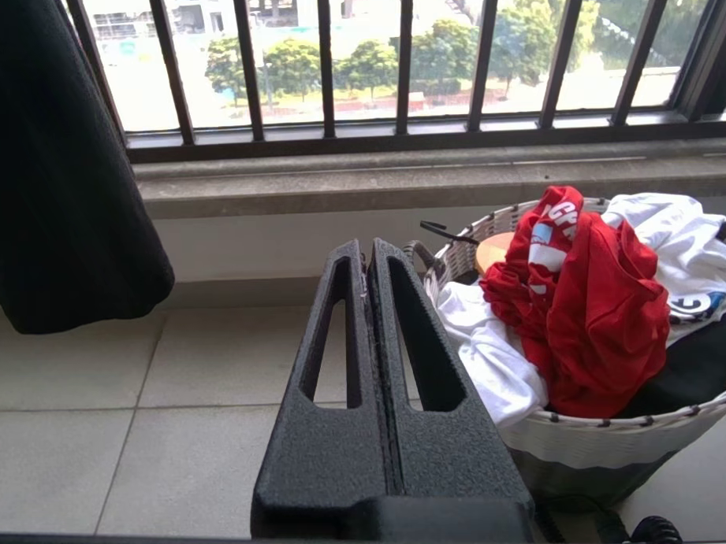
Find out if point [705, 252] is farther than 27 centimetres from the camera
Yes
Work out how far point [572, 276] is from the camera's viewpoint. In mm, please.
502 millimetres
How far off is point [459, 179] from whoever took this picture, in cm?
90.2 centimetres
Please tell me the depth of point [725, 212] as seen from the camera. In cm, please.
95.6 centimetres
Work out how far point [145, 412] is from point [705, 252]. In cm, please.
85.6 centimetres
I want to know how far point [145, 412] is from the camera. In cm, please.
87.3 centimetres
